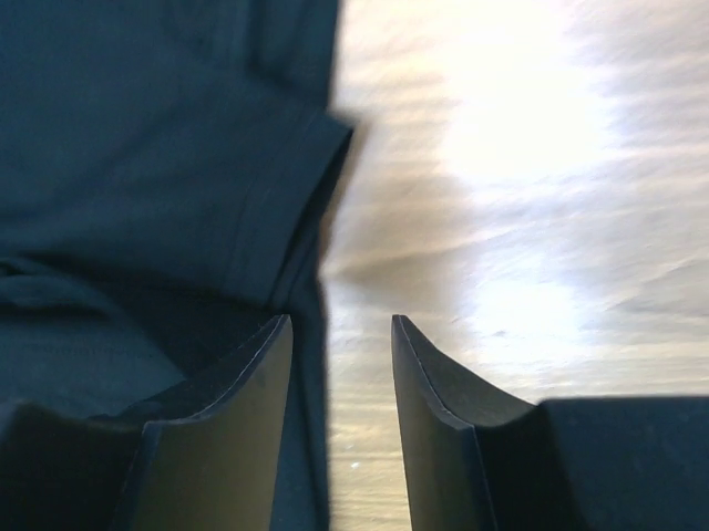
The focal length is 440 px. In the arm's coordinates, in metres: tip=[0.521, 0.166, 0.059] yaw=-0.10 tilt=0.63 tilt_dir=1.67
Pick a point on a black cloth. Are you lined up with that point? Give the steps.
Black cloth: pixel (173, 149)
Spot straight below the gripper: (356, 291)
Gap right in the image ≈ -0.072 m
Gap up in the image ≈ 0.059 m
Image right, in the arm's axes = (cos(yaw), sin(yaw)) = (cos(-0.10), sin(-0.10)) = (0.995, -0.100)
Image up, in the arm's axes = (-sin(yaw), cos(yaw)) = (0.100, 0.995)
Move = gap right × image right + gap up × image up = -0.072 × (0.995, -0.100) + 0.059 × (0.100, 0.995) = (-0.066, 0.066) m
Goal = tip + move = (0.521, 0.166) + (-0.066, 0.066) = (0.455, 0.232) m
Length of the move = √((-0.066)² + 0.066²) = 0.093 m
Lined up (within 0.02 m)? 0.093 ≥ 0.02, so no
